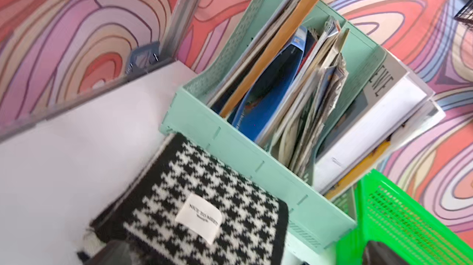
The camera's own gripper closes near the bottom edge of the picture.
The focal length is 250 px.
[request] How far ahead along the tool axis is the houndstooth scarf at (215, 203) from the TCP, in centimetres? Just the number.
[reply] 16.9
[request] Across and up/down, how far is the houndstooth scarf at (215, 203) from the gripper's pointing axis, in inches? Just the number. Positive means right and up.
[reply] [-1.4, -5.7]
